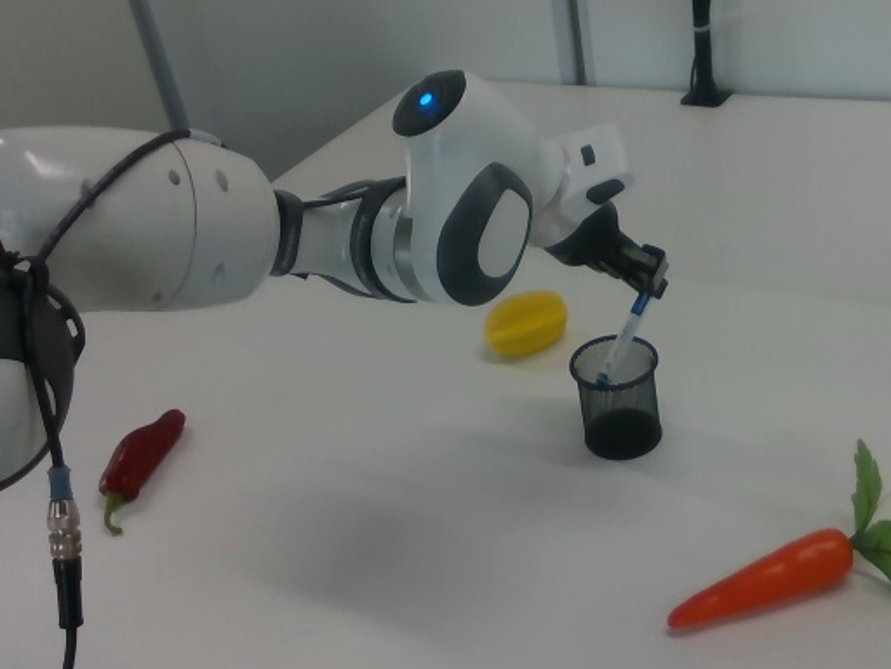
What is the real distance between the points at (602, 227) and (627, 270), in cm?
8.2
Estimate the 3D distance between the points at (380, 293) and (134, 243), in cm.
29.3
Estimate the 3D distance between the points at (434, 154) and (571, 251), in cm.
19.3
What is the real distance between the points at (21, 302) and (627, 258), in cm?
55.8
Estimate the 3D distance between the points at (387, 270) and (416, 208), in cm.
6.0
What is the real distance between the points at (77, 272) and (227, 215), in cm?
9.0
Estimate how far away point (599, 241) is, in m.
0.951
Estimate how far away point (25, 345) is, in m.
0.521
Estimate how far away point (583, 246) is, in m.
0.945
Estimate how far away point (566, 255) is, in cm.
95.5
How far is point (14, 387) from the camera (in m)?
0.513
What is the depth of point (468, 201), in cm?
80.5
